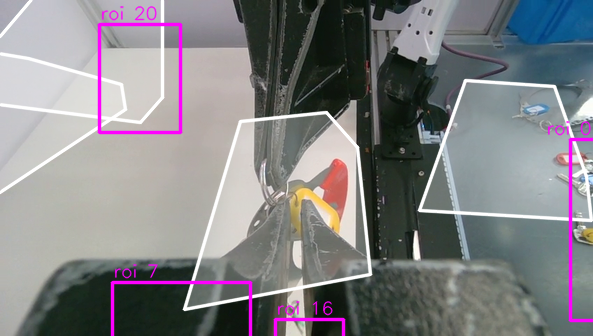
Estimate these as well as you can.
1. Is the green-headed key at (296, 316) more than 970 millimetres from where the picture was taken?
no
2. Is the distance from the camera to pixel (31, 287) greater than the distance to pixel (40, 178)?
no
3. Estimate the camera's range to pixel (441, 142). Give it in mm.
roughly 550 millimetres
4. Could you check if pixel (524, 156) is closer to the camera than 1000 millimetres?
yes
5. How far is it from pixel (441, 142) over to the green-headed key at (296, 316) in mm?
roughly 391 millimetres
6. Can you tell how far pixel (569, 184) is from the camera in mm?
roughly 484 millimetres
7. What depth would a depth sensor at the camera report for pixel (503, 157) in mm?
roughly 523 millimetres
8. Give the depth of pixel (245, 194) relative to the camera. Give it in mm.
roughly 523 millimetres
